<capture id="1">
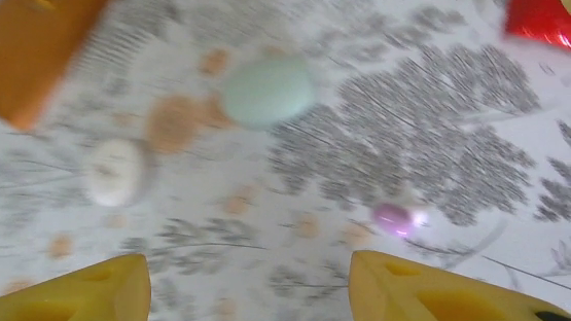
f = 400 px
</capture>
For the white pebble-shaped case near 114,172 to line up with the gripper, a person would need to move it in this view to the right.
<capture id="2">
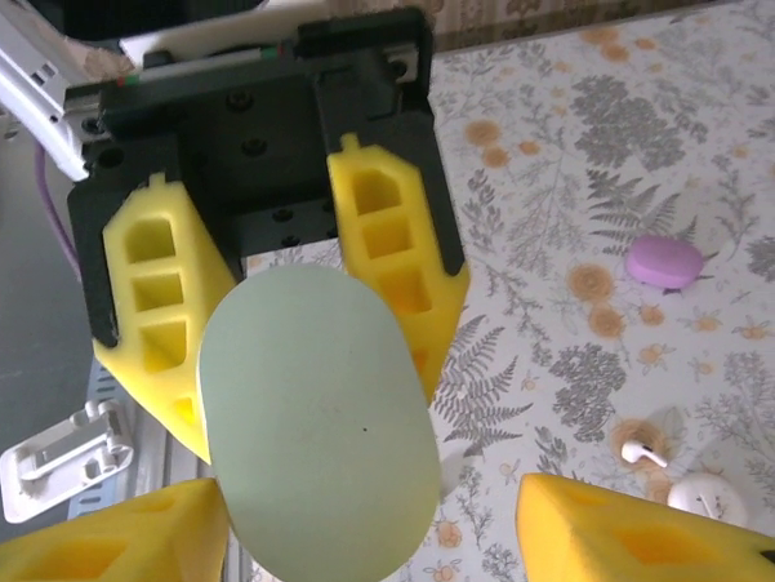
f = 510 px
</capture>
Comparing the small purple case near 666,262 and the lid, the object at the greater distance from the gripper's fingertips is the small purple case.
